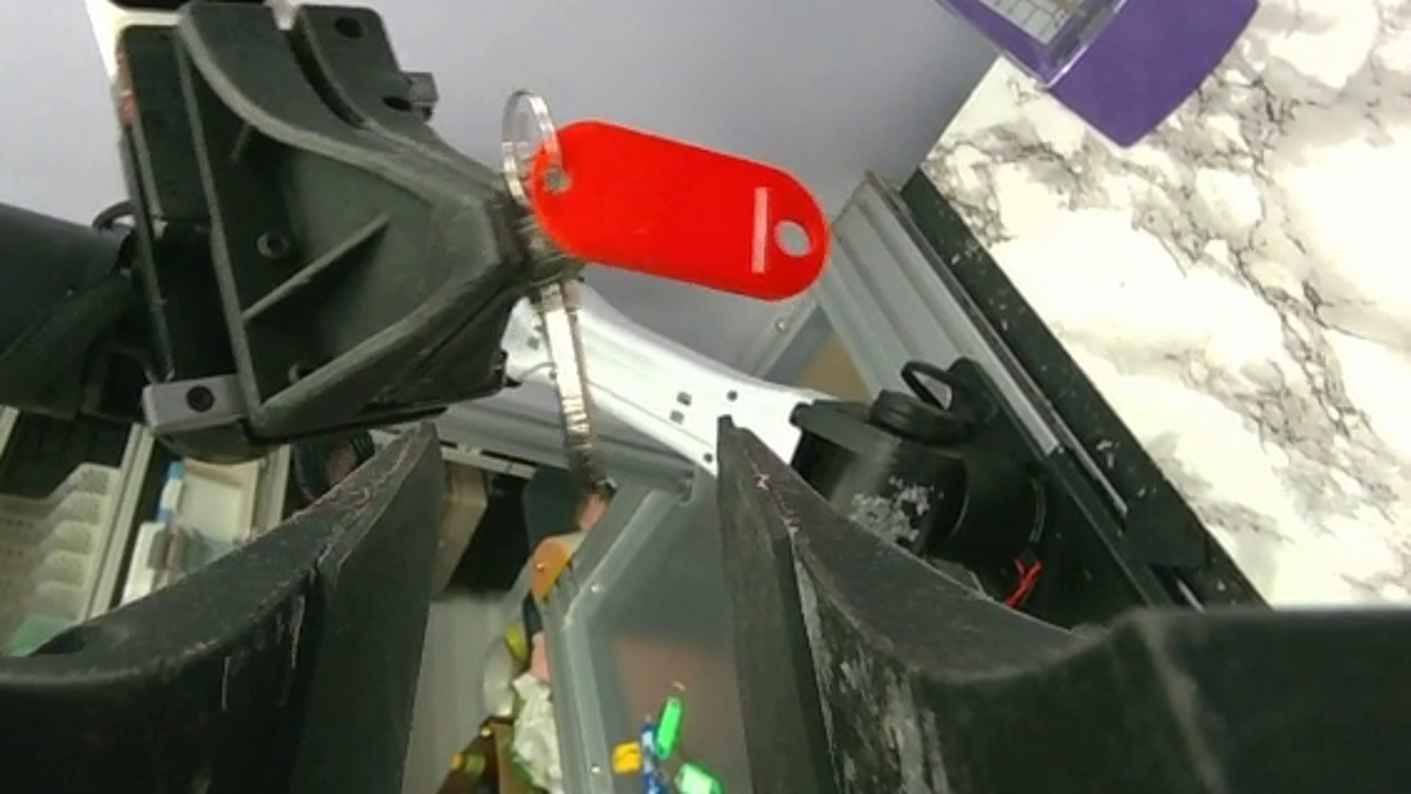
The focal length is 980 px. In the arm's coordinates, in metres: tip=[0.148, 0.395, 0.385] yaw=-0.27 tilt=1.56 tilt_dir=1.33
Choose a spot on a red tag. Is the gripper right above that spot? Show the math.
Red tag: pixel (630, 200)
Where the gripper would land: right of the picture
Error right in the picture ≈ 0.032 m (as if seen from straight overhead; perspective puts the point's pixel left of the landing spot)
Error up in the picture ≈ 0.019 m
Picture right, in the arm's axes = (cos(yaw), sin(yaw)) = (cos(-0.27), sin(-0.27)) = (0.964, -0.267)
Picture up, in the arm's axes = (-sin(yaw), cos(yaw)) = (0.267, 0.964)
Move = error right × picture right + error up × picture up = 0.032 × (0.964, -0.267) + 0.019 × (0.267, 0.964) = (0.036, 0.010) m
Target = tip + move = (0.148, 0.395) + (0.036, 0.010) = (0.184, 0.405) m
Distance to move = √(0.036² + 0.010²) = 0.037 m
Lined up (within 0.02 m)? 0.037 ≥ 0.02, so no
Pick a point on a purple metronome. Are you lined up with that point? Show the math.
Purple metronome: pixel (1120, 21)
Where the gripper would land: right of the picture
Error right in the picture ≈ -0.009 m
Error up in the picture ≈ 0.334 m
Picture right, in the arm's axes = (cos(yaw), sin(yaw)) = (cos(-0.27), sin(-0.27)) = (0.964, -0.267)
Picture up, in the arm's axes = (-sin(yaw), cos(yaw)) = (0.267, 0.964)
Move = error right × picture right + error up × picture up = -0.009 × (0.964, -0.267) + 0.334 × (0.267, 0.964) = (0.081, 0.324) m
Target = tip + move = (0.148, 0.395) + (0.081, 0.324) = (0.229, 0.719) m
Distance to move = √(0.081² + 0.324²) = 0.334 m
Lined up (within 0.02 m)? 0.334 ≥ 0.02, so no
